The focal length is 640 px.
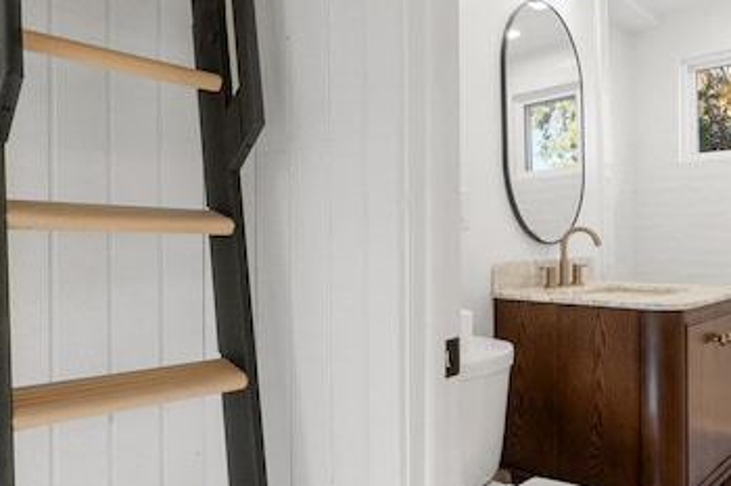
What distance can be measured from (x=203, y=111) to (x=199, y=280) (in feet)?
1.11

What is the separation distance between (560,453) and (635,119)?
2.35m

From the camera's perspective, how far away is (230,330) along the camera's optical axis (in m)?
1.11

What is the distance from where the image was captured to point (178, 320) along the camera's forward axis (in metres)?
1.24

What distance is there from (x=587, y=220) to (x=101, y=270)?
237 cm

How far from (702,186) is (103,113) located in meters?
3.31

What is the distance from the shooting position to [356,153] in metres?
1.07

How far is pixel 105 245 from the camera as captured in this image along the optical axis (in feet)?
3.75

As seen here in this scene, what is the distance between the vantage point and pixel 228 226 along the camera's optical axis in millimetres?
1067

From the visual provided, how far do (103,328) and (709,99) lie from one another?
138 inches

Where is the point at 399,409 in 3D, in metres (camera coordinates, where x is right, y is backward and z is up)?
(0.05, -1.01, -0.26)

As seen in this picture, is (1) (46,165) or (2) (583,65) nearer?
(1) (46,165)

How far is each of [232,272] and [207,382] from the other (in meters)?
0.19

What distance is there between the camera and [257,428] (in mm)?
1063

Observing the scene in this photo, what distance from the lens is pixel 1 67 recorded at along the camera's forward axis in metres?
0.82

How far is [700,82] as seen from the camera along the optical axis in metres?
3.60

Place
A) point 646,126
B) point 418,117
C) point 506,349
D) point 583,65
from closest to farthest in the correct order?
point 418,117 → point 506,349 → point 583,65 → point 646,126

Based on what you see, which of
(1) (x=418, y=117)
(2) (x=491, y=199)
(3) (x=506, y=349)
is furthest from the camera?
(2) (x=491, y=199)

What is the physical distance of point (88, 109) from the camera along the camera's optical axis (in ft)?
3.67

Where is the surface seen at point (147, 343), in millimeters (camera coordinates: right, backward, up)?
(-412, -1195, -188)

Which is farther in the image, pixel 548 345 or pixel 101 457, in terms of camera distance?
pixel 548 345

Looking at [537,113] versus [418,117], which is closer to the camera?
[418,117]

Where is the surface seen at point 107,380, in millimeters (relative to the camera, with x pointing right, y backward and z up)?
(-413, -1013, -220)
